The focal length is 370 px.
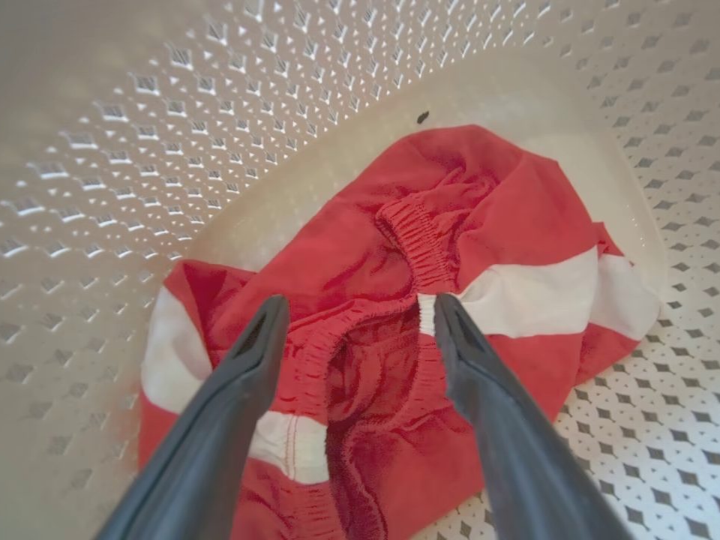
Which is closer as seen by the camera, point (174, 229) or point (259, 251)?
point (174, 229)

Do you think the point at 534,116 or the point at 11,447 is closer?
the point at 11,447

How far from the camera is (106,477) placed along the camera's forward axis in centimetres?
13.3

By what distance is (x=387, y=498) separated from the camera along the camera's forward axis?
17.1cm

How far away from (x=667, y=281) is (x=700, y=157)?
0.224 feet

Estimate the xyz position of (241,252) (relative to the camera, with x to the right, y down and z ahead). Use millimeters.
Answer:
(-61, -9, 190)

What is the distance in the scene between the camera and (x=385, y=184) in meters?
0.168

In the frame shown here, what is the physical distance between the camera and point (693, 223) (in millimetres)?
162

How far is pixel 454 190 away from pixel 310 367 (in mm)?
99

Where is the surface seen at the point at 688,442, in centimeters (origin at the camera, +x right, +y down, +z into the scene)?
(13.2, 7.0, 13.9)

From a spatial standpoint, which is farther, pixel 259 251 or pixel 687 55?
pixel 259 251

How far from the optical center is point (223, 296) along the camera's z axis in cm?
17.5

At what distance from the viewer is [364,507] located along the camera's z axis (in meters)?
0.167

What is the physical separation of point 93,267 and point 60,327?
2.3 cm

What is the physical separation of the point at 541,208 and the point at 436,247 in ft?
0.160

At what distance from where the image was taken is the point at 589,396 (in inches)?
7.18

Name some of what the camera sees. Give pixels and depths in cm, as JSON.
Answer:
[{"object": "clothing", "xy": [496, 217], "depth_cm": 15.1}]

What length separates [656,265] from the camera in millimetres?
186
